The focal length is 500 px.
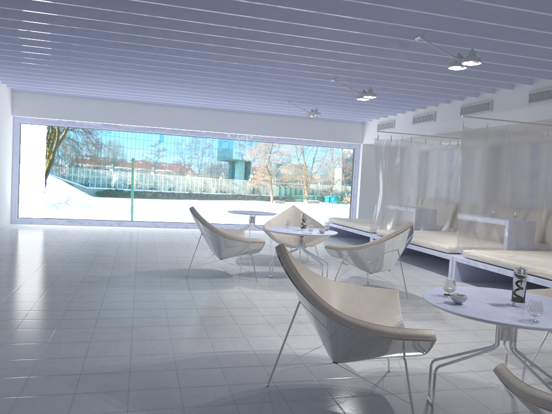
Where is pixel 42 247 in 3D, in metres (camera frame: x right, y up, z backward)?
(-3.17, -0.55, -6.80)

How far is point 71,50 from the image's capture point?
5.81 m

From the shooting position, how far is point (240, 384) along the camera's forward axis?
104 inches

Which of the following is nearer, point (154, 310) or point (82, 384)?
point (82, 384)

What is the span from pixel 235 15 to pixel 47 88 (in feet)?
18.8

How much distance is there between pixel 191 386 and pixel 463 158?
4.54 metres

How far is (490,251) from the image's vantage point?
19.2 feet

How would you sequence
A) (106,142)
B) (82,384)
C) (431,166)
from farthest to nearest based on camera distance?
1. (106,142)
2. (431,166)
3. (82,384)

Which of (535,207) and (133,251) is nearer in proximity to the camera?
(535,207)

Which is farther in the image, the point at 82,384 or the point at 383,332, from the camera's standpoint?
the point at 82,384

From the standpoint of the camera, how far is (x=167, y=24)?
15.5 feet

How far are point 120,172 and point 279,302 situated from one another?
7.98 m

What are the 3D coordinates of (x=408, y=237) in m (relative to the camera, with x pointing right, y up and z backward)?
(1.32, -0.31, -4.98)

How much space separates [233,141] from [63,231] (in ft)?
15.5

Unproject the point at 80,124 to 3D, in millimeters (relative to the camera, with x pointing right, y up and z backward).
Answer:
(-3754, 1585, -9626)

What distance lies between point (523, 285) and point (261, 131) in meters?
8.34

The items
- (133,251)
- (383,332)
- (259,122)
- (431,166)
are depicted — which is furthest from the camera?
(259,122)

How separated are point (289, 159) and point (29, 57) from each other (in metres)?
7.05

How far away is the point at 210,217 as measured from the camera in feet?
39.5

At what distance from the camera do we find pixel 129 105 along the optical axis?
970 cm

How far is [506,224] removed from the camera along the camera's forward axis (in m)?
6.20

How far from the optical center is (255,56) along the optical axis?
5.67m

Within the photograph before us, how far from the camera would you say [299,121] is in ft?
34.8
